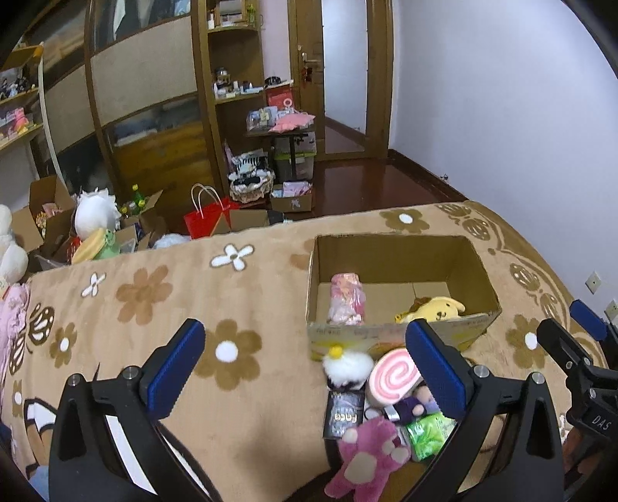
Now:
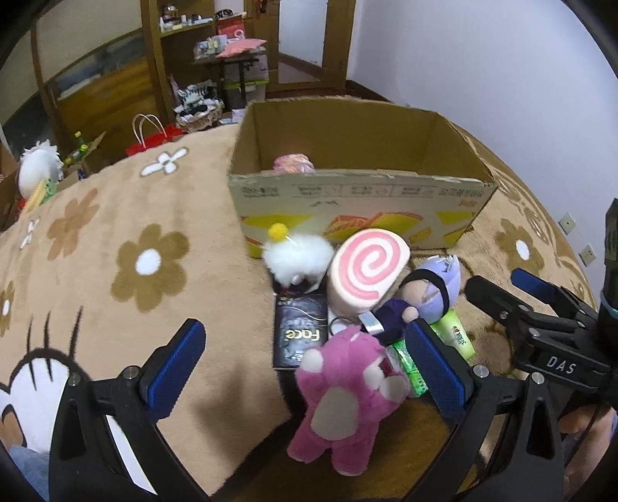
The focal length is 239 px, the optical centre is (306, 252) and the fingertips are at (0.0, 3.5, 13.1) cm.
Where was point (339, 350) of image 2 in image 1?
[369, 430]
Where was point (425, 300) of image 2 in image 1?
[430, 400]
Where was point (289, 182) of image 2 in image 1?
[348, 329]
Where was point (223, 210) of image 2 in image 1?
[290, 319]
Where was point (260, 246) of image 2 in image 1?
[321, 357]
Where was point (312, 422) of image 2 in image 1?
[345, 472]
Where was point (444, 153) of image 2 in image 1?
[468, 272]
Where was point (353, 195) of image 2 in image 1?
[390, 333]
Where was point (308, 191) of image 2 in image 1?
[359, 333]
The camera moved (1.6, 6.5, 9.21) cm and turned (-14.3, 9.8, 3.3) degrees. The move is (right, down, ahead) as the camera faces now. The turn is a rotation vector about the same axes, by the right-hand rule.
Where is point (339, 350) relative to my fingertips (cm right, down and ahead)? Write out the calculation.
Match in image 1: (369, 430)
Lens distortion: too large to triangulate
Depth by eye ≈ 14.8 cm
Right of the camera ≈ 2.2 cm
Down from the camera ≈ 6.6 cm
Offset = (right, down, depth) - fingertips = (2.2, 6.6, 14.8) - (0.0, 3.5, 13.1) = (2.2, 3.1, 1.7) cm
Would the fingertips close on that exact spot? no
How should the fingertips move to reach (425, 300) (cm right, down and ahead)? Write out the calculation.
Match in image 1: (430, 400)
Lens distortion: too large to triangulate
Depth by eye ≈ 16.5 cm
Right of the camera ≈ 9.2 cm
Down from the camera ≈ 3.7 cm
Offset = (right, down, depth) - fingertips = (9.2, 3.7, 16.5) - (0.0, 3.5, 13.1) = (9.2, 0.2, 3.4) cm
Would the fingertips close on that exact spot? no
